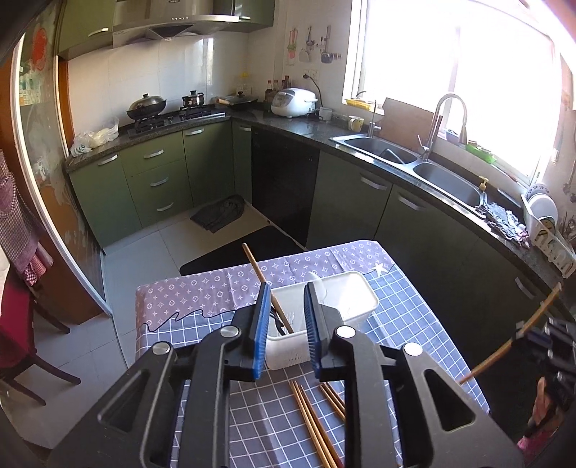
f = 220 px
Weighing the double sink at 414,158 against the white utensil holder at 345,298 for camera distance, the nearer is the white utensil holder.
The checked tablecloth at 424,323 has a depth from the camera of 0.38 meters.
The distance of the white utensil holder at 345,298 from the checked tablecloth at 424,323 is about 0.28 meters.
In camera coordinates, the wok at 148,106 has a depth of 1.13 meters.
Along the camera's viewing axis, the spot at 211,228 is 1.67 meters out.
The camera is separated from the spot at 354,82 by 1.27 meters.
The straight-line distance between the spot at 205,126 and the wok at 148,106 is 0.48 meters.
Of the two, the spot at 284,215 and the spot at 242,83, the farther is the spot at 242,83.
